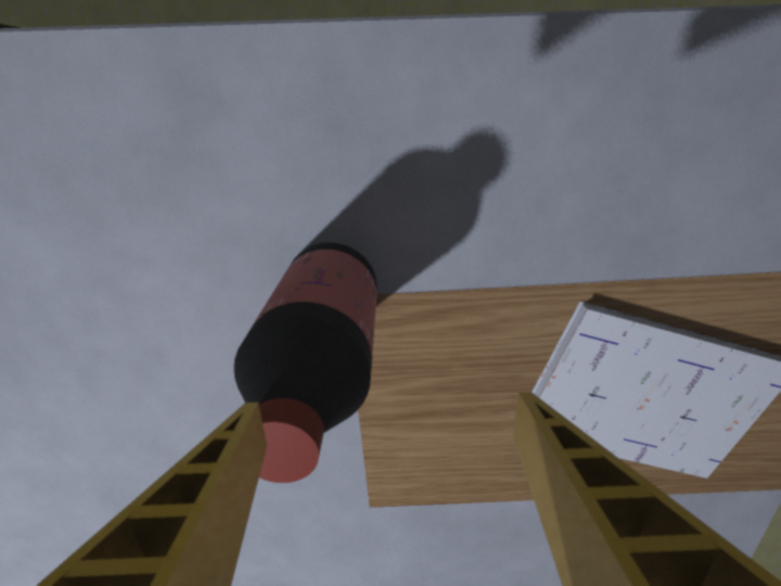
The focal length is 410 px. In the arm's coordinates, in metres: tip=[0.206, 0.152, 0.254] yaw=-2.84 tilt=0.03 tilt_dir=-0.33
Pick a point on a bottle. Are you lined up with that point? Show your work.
Bottle: pixel (309, 355)
Where the gripper would land: (389, 231)
Offset right in the picture: about -0.034 m
Offset up in the picture: about -0.018 m
Picture right, in the arm's axes = (cos(yaw), sin(yaw)) = (cos(-2.84), sin(-2.84)) = (-0.955, -0.297)
Picture up, in the arm's axes = (-sin(yaw), cos(yaw)) = (0.297, -0.955)
Move = offset right * picture right + offset up * picture up = -0.034 * (-0.955, -0.297) + (-0.018) * (0.297, -0.955) = (0.027, 0.027) m
New position = tip + move = (0.206, 0.152) + (0.027, 0.027) = (0.233, 0.179) m
Distance to move = sqrt(0.027^2 + 0.027^2) = 0.038 m
Lined up (within 0.02 m)? 0.038 >= 0.02, so no
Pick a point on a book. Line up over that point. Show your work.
Book: pixel (656, 389)
Where the gripper would land: (389, 231)
Offset right in the picture: about 0.199 m
Offset up in the picture: about -0.124 m
Picture right, in the arm's axes = (cos(yaw), sin(yaw)) = (cos(-2.84), sin(-2.84)) = (-0.955, -0.297)
Picture up, in the arm's axes = (-sin(yaw), cos(yaw)) = (0.297, -0.955)
Move = offset right * picture right + offset up * picture up = 0.199 * (-0.955, -0.297) + (-0.124) * (0.297, -0.955) = (-0.227, 0.059) m
New position = tip + move = (0.206, 0.152) + (-0.227, 0.059) = (-0.021, 0.211) m
Distance to move = sqrt((-0.227)^2 + 0.059^2) = 0.235 m
Lined up before moving (within 0.02 m)? 0.235 >= 0.02, so no
